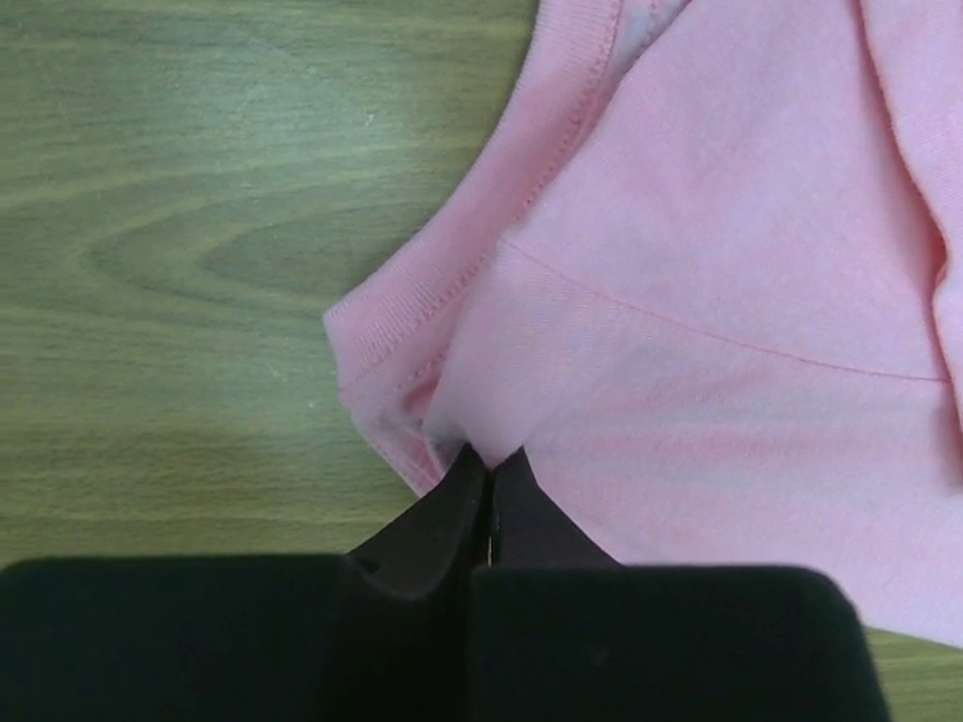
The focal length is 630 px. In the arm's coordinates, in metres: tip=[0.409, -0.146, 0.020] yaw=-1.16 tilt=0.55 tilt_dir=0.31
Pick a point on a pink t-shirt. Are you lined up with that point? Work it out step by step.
Pink t-shirt: at (723, 277)
Going straight down, the gripper lands at: (493, 441)
Error right in the picture ≈ 0.051 m
Error up in the picture ≈ 0.040 m
Picture right, in the arm's axes = (cos(yaw), sin(yaw)) = (cos(-1.16), sin(-1.16)) = (0.399, -0.917)
Picture up, in the arm's axes = (-sin(yaw), cos(yaw)) = (0.917, 0.399)
Move = error right * picture right + error up * picture up = 0.051 * (0.399, -0.917) + 0.040 * (0.917, 0.399) = (0.057, -0.031) m
New position = tip + move = (0.409, -0.146) + (0.057, -0.031) = (0.466, -0.177) m
Length of the move = sqrt(0.057^2 + (-0.031)^2) = 0.065 m
Lined up (within 0.02 m)? 0.065 >= 0.02, so no
